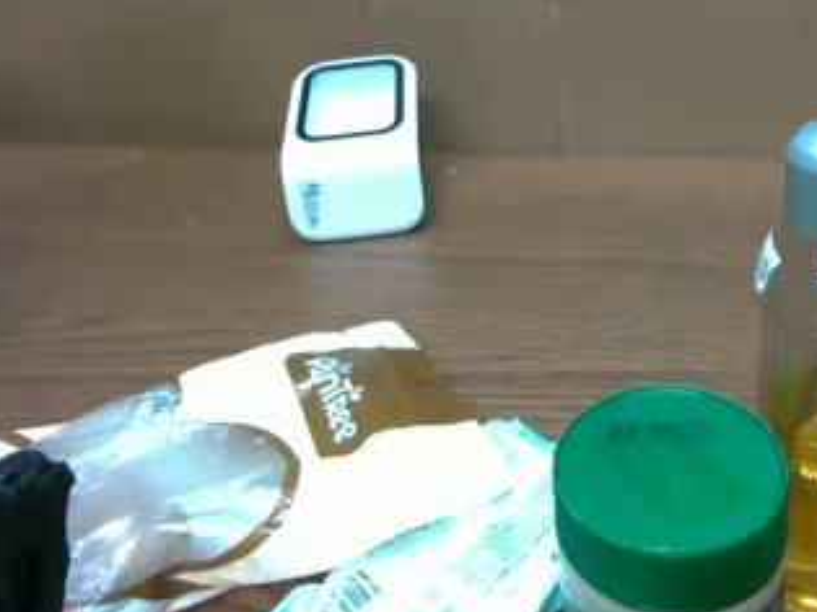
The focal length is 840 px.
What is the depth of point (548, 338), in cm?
43.9
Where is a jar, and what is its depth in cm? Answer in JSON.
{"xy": [670, 470], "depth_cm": 22.8}
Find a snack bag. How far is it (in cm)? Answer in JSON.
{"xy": [255, 468], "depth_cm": 32.2}
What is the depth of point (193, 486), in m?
0.316
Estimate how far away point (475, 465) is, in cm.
31.3
